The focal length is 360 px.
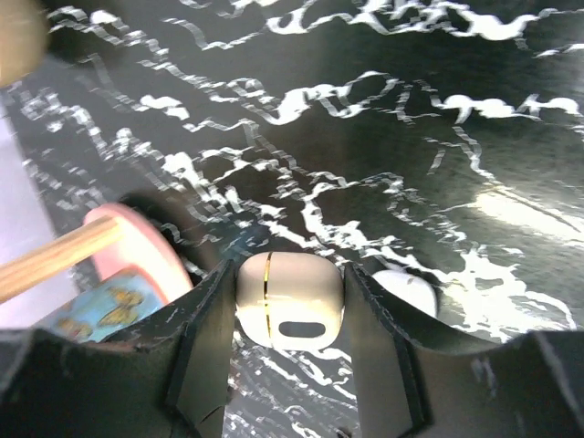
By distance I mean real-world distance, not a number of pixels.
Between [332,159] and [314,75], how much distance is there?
51 millimetres

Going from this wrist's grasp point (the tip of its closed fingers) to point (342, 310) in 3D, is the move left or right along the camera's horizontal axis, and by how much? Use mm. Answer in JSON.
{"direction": "right", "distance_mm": 20}

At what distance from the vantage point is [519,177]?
17.4 cm

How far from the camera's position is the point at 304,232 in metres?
0.273

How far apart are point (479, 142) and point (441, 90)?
3.2cm

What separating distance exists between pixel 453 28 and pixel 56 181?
52.8 centimetres

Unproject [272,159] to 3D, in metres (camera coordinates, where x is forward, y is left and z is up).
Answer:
(0.256, 0.017, 0.046)

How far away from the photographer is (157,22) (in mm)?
256

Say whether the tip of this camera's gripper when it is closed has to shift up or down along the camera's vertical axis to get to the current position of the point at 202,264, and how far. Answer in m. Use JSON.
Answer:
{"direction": "down", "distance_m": 0.024}

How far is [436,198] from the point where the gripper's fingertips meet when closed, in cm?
10.3

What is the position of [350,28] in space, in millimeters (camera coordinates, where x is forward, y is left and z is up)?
(184, -29, 101)

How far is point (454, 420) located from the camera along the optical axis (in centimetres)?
5.0

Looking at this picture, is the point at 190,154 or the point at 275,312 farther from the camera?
the point at 190,154

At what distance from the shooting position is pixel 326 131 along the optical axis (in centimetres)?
22.1

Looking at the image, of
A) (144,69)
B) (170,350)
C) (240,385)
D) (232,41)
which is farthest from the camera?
(240,385)

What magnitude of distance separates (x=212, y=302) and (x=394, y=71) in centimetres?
15.0

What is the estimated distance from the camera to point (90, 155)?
0.406m

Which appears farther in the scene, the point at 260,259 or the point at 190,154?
the point at 190,154

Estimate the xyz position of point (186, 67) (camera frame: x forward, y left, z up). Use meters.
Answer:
(0.261, 0.080, 0.114)

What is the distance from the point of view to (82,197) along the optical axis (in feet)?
1.550

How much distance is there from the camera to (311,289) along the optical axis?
5.23 inches

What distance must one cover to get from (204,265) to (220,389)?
0.284 metres

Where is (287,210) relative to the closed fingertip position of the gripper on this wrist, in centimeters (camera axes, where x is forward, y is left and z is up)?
(12.3, 0.4, 2.9)

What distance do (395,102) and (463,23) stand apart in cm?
4.6

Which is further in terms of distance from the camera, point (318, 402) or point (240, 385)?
point (240, 385)

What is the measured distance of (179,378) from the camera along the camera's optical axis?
0.223 ft

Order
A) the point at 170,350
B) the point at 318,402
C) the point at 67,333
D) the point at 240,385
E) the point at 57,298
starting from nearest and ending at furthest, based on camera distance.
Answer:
1. the point at 170,350
2. the point at 67,333
3. the point at 318,402
4. the point at 240,385
5. the point at 57,298
